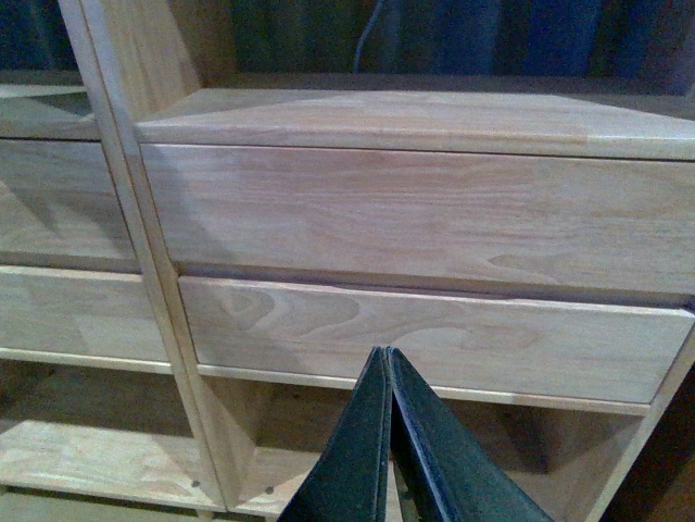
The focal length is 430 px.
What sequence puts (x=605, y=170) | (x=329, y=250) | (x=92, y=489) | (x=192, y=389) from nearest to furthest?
(x=605, y=170), (x=329, y=250), (x=192, y=389), (x=92, y=489)

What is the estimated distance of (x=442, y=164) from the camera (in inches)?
14.94

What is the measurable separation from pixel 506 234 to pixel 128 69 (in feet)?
1.25

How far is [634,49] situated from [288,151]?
54.5cm

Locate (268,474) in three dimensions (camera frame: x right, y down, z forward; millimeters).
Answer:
(-153, 401, 828)

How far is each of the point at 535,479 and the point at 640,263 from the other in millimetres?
572

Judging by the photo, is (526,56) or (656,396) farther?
(526,56)

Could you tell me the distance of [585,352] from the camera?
478mm

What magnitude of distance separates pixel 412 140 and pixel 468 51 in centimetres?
39.5

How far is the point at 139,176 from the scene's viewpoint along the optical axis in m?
0.43

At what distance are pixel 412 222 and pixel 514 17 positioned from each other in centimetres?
44.1

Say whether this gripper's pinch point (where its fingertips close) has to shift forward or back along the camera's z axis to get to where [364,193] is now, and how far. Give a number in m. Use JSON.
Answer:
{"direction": "forward", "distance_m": 0.302}

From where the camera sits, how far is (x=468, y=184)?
0.39 metres

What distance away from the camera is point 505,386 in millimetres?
518

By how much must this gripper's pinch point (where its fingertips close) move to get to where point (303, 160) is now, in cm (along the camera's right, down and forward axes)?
(-4.8, -11.9, 29.3)

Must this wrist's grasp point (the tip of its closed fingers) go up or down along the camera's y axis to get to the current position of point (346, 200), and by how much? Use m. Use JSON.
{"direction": "up", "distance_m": 0.084}

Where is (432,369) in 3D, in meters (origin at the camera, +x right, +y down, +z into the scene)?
(0.102, 0.123, 0.519)

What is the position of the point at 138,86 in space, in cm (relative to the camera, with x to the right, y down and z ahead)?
(-19.8, -17.0, 40.6)

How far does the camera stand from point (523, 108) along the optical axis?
17.35 inches

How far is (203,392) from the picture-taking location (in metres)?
0.62

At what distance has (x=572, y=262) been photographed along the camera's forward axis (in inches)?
16.48

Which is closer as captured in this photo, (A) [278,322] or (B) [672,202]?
(B) [672,202]

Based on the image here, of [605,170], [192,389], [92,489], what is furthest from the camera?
[92,489]

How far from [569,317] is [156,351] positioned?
1.663 feet

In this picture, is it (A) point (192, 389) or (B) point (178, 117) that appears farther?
(A) point (192, 389)

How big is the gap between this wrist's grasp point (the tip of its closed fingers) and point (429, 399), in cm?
2.2

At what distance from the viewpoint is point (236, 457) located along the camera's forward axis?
775mm
